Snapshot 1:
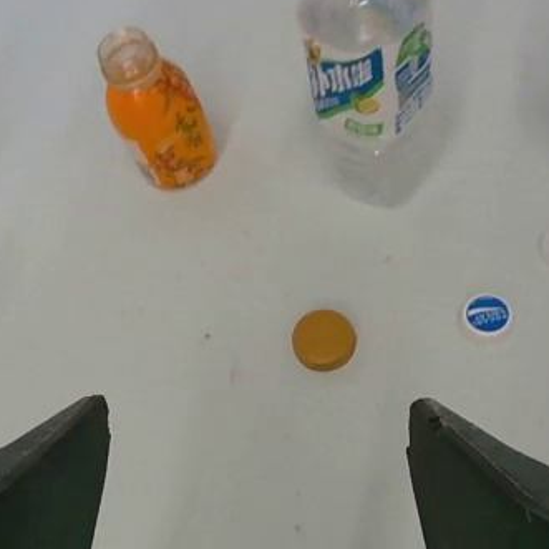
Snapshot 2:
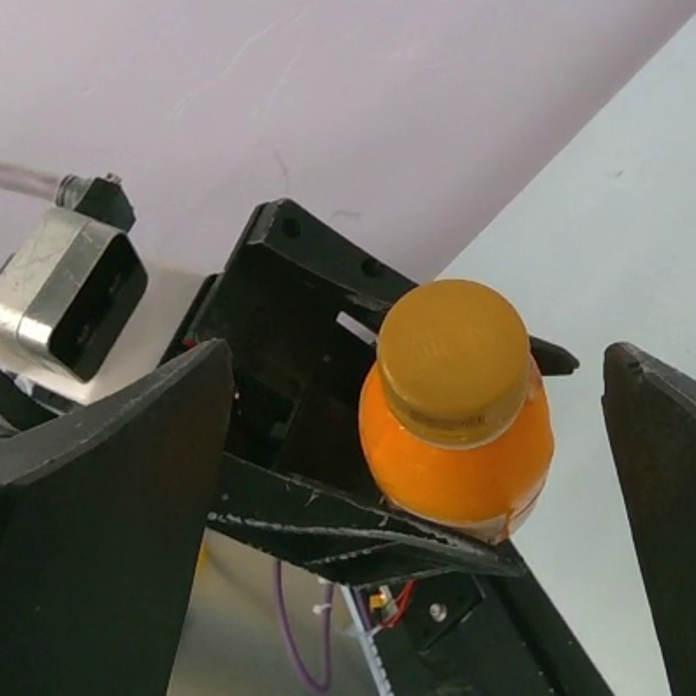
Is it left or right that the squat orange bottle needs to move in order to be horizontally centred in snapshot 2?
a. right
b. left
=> b
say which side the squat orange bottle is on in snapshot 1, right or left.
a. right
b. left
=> b
